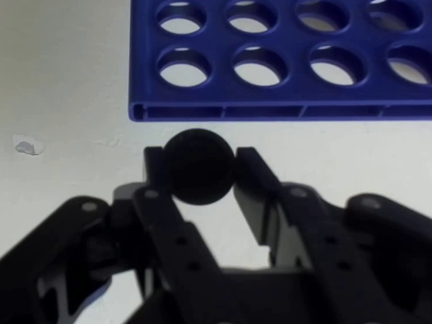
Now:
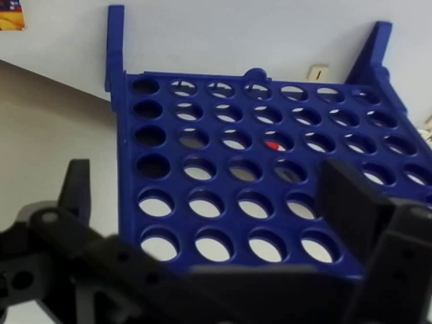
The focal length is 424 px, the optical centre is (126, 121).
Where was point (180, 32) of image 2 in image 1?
out of view
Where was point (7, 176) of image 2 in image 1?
[37, 7]
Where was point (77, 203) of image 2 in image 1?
on the gripper
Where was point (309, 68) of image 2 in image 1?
out of view
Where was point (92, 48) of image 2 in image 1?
out of view
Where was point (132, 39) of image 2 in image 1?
out of view
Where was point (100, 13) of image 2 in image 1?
out of view
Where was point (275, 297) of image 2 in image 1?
on the gripper
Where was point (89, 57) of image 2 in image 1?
out of view
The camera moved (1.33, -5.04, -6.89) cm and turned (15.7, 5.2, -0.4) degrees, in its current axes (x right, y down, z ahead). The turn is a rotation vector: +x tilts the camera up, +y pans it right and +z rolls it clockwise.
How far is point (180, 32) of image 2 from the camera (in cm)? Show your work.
Same point in image 1: out of view, so can't triangulate
Depth by eye ~ 41.9 cm
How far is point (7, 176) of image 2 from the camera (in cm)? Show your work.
Same point in image 1: (37, 7)
Lens distortion: small
Without the rotation = (37, 7) rotated by (-15.7, -5.2, 0.4) degrees = (0, 124)
Parallax in y = 124 - 176 = -52 px
Pixels from centre = 124 - 121 = 3 px
Depth = (focal length * move down - pixels from centre * move ahead) / parallax = (424 * (-5.04) - 3 * (-6.89)) / (-52) = (-2136.96 - (-20.67)) / (-52) = -2116.29 / (-52) = 40.7 cm
